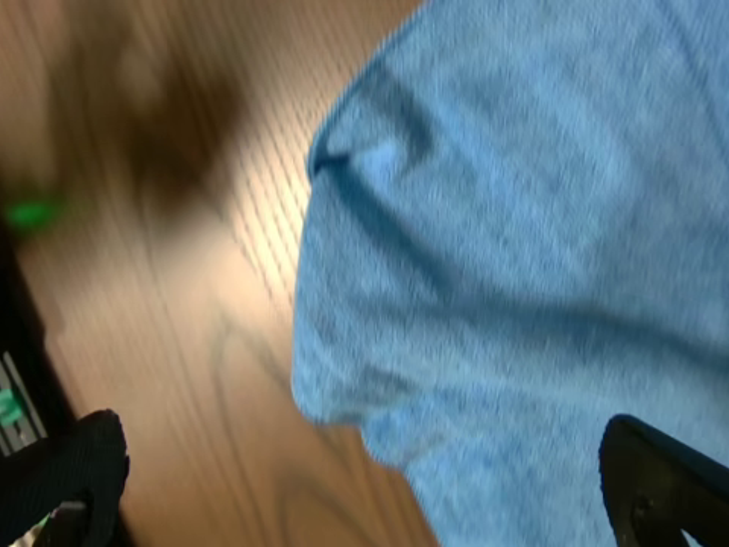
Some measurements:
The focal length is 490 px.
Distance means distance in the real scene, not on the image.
The segment joining point <463, 436> and point <339, 202> has a length of 4.9 inches.
From the viewpoint of this photo, point <281, 324> is 10.5 inches away.
In camera coordinates, point <463, 436> has a depth of 9.3 inches.
